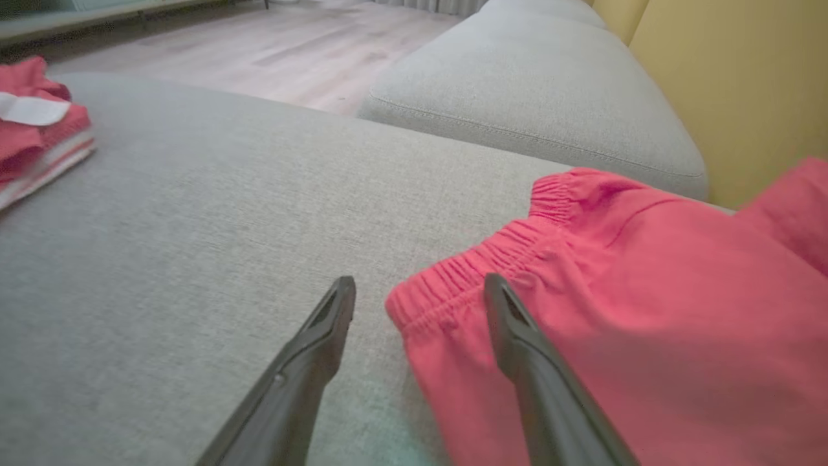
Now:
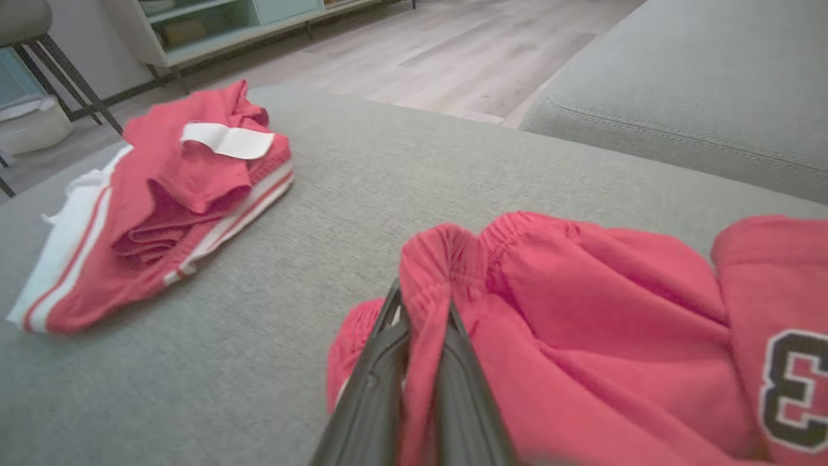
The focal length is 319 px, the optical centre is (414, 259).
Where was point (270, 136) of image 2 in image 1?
[65, 105]
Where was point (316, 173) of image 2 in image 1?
[121, 142]
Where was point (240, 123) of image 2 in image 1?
[32, 93]
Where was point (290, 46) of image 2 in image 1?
[118, 36]
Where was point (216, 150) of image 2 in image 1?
[4, 117]
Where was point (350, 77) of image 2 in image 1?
[194, 73]
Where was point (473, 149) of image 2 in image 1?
[282, 122]
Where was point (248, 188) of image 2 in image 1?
[40, 149]
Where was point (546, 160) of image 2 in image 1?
[341, 130]
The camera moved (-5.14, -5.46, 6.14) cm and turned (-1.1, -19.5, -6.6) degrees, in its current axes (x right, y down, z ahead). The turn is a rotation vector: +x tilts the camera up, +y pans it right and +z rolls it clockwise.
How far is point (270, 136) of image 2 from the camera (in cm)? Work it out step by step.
Same point in image 1: (65, 105)
Lens distortion: too large to triangulate
Depth by eye ≈ 22.1 cm
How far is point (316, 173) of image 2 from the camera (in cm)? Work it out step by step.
Same point in image 1: (121, 142)
Lens distortion: too large to triangulate
Depth by eye ≈ 24.5 cm
